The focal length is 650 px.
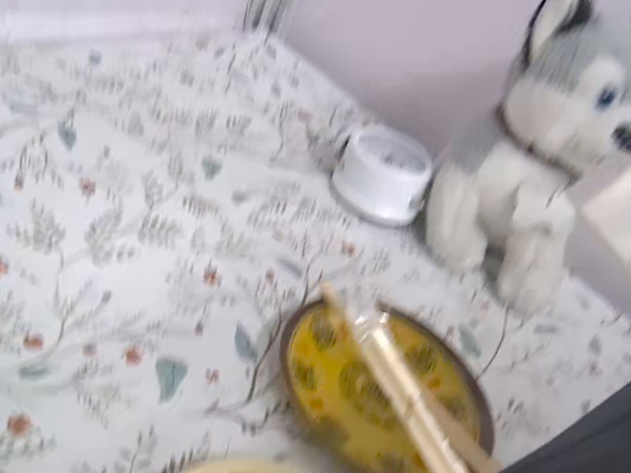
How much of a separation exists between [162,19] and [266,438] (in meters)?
0.502

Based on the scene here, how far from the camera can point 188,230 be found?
46.8cm

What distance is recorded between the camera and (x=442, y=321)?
0.504 meters

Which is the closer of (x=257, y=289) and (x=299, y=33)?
(x=257, y=289)

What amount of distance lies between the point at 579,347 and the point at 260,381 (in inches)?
11.89

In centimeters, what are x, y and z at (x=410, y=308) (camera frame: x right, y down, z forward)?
(7.0, 5.4, 50.4)

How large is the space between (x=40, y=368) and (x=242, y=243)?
0.596ft

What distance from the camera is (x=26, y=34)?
0.589m

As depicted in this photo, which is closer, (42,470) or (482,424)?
(42,470)

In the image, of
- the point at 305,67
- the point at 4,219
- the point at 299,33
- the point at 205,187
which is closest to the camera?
the point at 4,219

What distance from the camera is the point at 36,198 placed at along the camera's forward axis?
0.433 m

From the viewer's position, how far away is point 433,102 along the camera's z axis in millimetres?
767

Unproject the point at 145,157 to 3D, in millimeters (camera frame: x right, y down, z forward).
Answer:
(-136, -56, 516)

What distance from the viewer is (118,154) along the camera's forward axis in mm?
502

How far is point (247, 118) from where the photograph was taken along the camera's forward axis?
2.039ft

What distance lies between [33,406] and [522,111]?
398 millimetres

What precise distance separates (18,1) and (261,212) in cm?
31.1

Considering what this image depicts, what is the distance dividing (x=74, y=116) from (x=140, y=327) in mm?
215

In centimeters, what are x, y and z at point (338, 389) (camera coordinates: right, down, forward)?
(1.3, 9.1, 40.2)

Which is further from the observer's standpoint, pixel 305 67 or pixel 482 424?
pixel 305 67

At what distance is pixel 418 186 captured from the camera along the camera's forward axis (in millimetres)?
571

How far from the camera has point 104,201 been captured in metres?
0.457

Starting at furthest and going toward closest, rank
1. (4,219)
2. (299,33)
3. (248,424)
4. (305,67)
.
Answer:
(299,33), (305,67), (4,219), (248,424)
